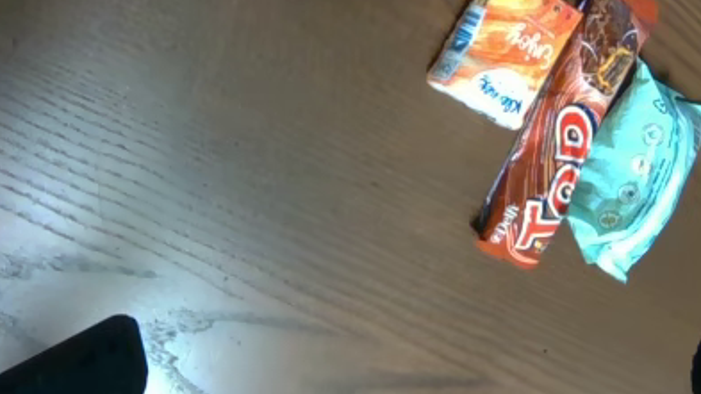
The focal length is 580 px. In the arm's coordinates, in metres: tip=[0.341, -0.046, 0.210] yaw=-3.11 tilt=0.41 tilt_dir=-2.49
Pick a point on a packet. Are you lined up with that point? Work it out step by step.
Packet: at (532, 189)
Where the gripper would land: (269, 121)
Offset right in the image ≈ 0.144 m
Offset up in the image ≈ -0.043 m
Image right, in the arm's axes = (cos(yaw), sin(yaw)) = (cos(-3.11), sin(-3.11)) = (-1.000, -0.032)
Image up, in the arm's axes = (-sin(yaw), cos(yaw)) = (0.032, -1.000)
Move = offset right × image right + offset up × image up = 0.144 × (-1.000, -0.032) + (-0.043) × (0.032, -1.000) = (-0.145, 0.038) m
Target = tip + move = (0.341, -0.046) + (-0.145, 0.038) = (0.196, -0.008) m
Distance to move = √((-0.145)² + 0.038²) = 0.150 m
Lined up (within 0.02 m)? 0.150 ≥ 0.02, so no
